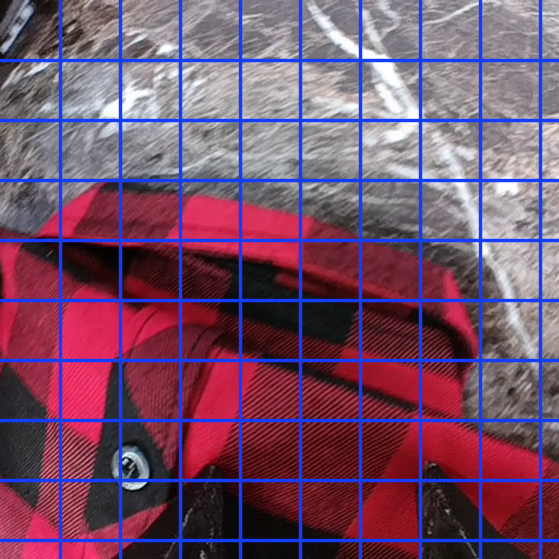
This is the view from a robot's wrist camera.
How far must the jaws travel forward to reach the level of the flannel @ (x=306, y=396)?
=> Approx. 1.0 centimetres.
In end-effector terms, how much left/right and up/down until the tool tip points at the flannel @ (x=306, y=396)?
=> 0.3 centimetres to the left, 2.2 centimetres up.
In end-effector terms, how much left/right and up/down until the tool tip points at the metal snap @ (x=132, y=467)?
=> 4.8 centimetres to the left, 0.7 centimetres up.
